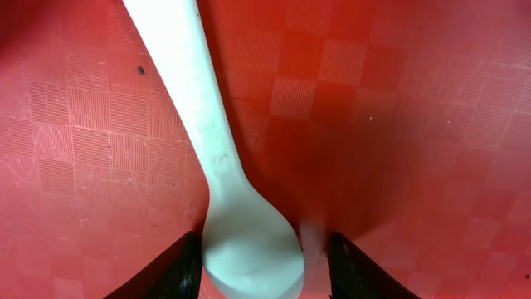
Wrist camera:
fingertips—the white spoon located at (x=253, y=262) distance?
My estimate: 7 millimeters.

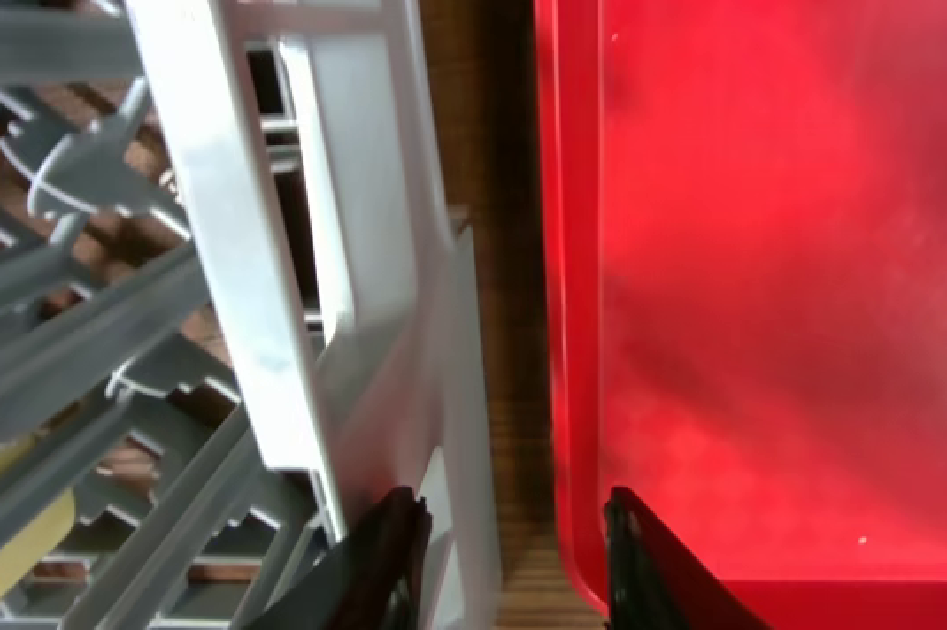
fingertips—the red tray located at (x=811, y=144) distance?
My estimate: 124 millimeters.

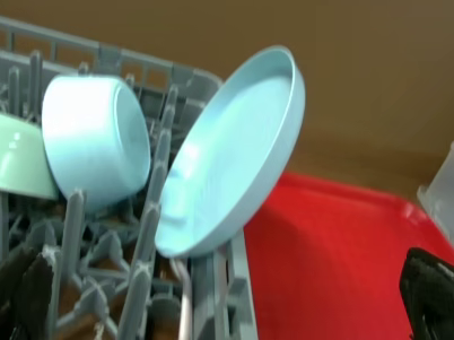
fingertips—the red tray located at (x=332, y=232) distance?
My estimate: 374 millimeters.

